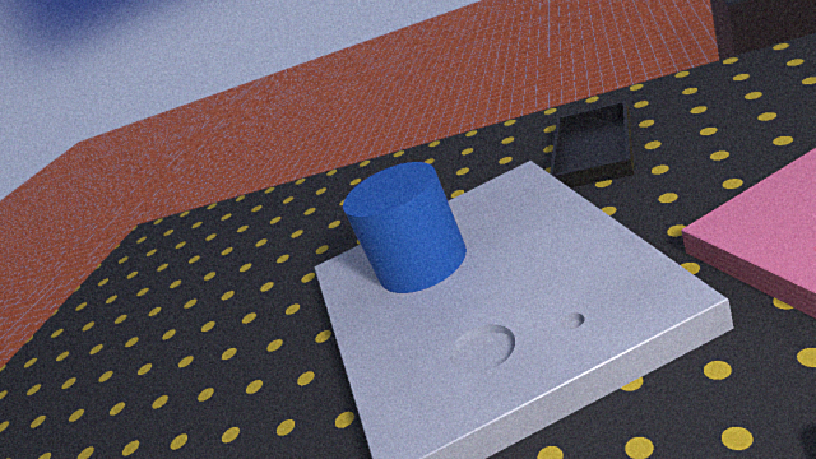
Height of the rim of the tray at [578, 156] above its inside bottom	0.01 m
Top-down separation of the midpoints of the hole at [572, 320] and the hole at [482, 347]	0.04 m
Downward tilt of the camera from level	28 deg
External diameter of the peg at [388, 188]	0.05 m
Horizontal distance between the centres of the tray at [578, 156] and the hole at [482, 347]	0.21 m
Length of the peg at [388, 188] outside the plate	0.05 m
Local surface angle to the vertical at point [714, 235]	89 deg
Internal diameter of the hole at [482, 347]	0.03 m
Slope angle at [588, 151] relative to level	0 deg
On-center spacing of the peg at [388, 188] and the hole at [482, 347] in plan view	0.09 m
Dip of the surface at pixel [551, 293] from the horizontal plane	0 deg
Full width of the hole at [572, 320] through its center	0.01 m
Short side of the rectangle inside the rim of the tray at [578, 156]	0.05 m
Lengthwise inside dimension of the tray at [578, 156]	0.08 m
